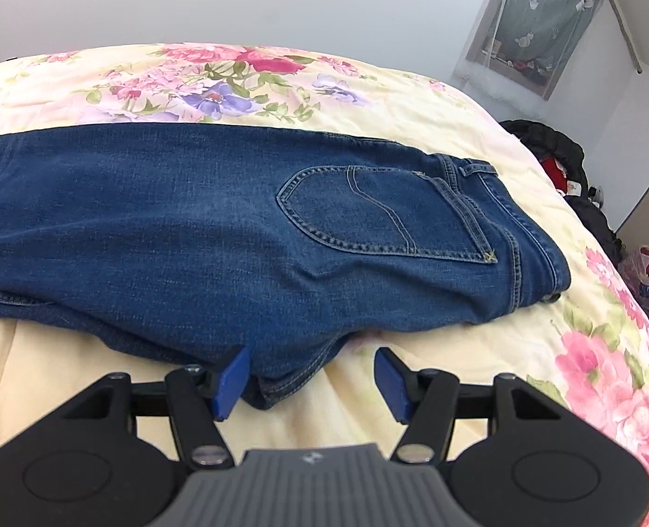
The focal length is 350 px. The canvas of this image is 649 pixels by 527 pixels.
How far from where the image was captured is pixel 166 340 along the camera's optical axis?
16.4cm

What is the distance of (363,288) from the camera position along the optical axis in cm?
23.2

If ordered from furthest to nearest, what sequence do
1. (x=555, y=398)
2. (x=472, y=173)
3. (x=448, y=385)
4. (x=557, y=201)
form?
(x=557, y=201) > (x=472, y=173) > (x=555, y=398) > (x=448, y=385)

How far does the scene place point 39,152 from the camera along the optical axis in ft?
0.853

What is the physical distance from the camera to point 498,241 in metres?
0.288

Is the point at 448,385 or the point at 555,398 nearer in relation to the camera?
the point at 448,385

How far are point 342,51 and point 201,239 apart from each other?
5.615ft

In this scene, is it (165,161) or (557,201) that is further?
(557,201)

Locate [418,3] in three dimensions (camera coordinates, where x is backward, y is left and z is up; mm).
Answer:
(-1388, -493, 1344)

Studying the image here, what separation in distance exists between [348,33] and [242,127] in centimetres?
154.2

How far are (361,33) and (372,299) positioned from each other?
174.4 cm

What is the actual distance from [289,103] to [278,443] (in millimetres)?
413

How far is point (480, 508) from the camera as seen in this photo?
0.041 m

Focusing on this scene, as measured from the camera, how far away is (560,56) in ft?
5.349

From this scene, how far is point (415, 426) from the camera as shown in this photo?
0.220 feet

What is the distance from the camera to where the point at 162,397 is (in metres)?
0.082

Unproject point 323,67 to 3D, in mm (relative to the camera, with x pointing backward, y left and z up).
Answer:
(-566, -1, 358)

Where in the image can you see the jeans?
(177, 218)
